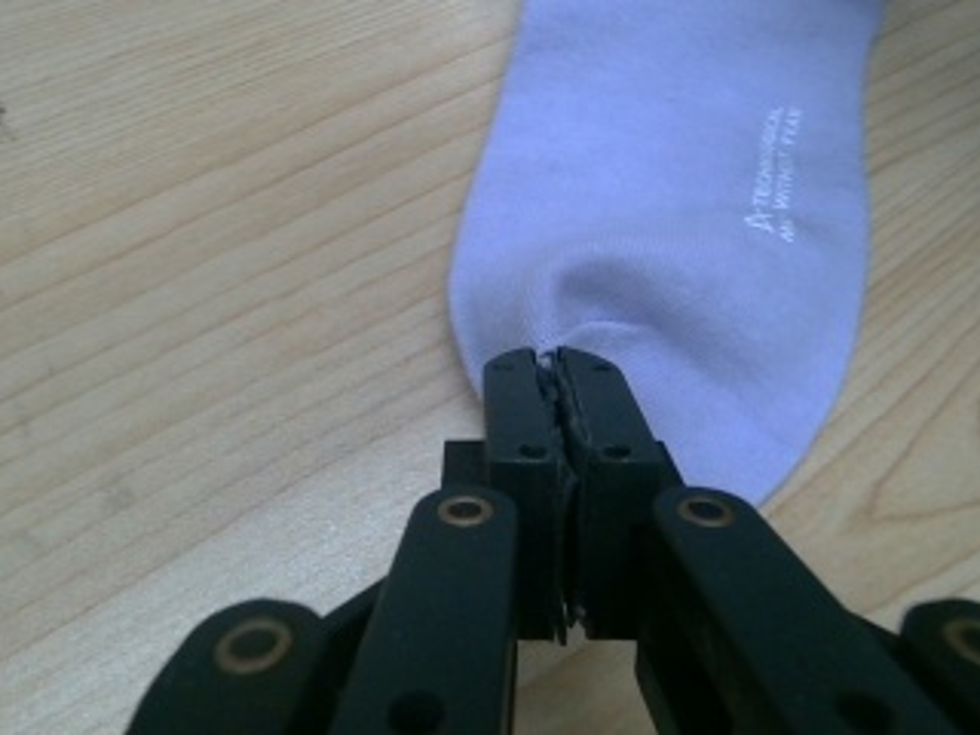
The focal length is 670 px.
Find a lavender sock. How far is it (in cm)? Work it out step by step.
Pixel: (687, 197)
Edges: (459, 231), (866, 253)
Size in pixels = sqrt((866 - 459)^2 + (253 - 231)^2) = 408 px
True size: about 8.4 cm
Depth = focal length * true size / size in pixels = 670 * 8.4 / 408 = 13.8 cm
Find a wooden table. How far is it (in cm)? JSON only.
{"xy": [133, 231], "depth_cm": 14.2}
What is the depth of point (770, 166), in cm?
14.3
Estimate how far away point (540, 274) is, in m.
0.115
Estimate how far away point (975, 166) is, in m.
0.146
